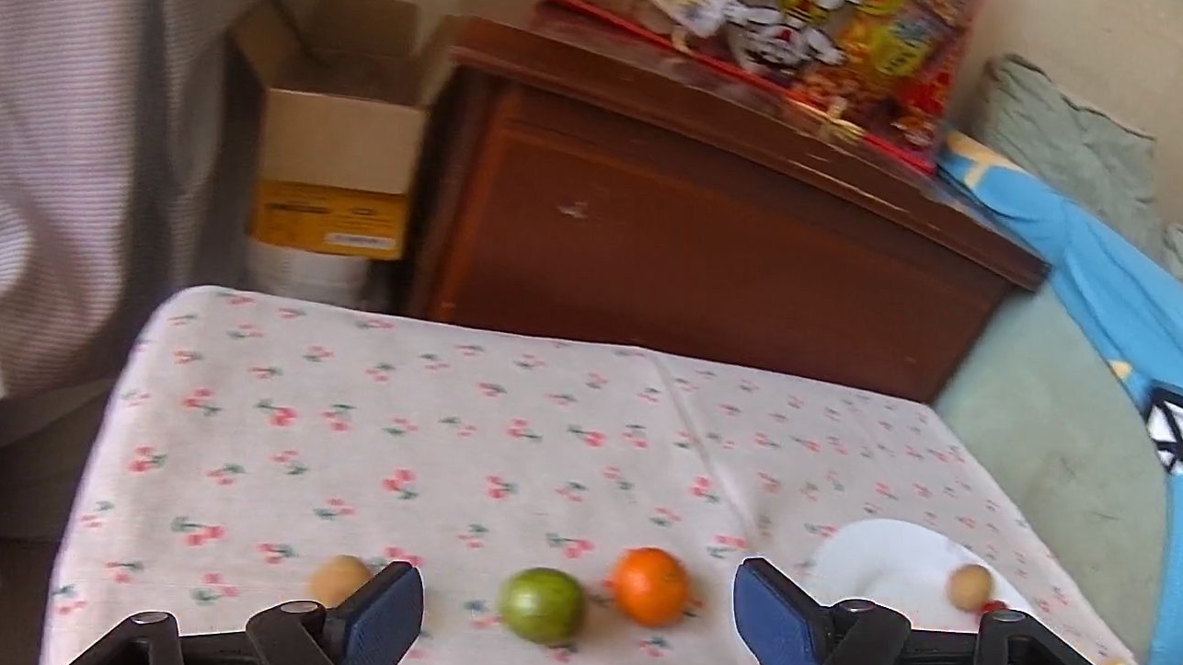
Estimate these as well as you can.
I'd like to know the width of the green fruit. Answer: About 1.2 in
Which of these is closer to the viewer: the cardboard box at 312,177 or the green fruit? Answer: The green fruit
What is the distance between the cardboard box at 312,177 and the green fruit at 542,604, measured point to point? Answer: About 15.3 in
